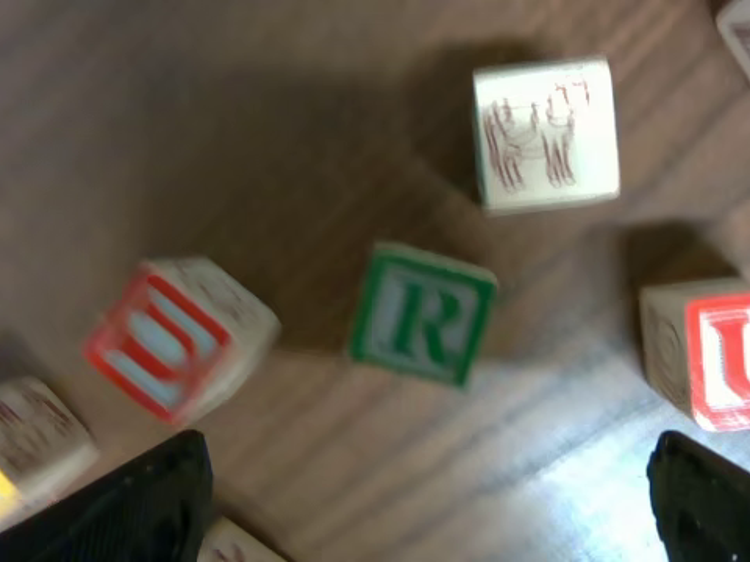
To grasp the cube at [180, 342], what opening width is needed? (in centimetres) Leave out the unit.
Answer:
3.7
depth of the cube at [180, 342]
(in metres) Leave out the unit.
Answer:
0.123
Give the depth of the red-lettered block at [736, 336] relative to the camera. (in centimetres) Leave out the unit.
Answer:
11.3
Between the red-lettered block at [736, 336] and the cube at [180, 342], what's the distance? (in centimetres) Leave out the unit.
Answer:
13.0
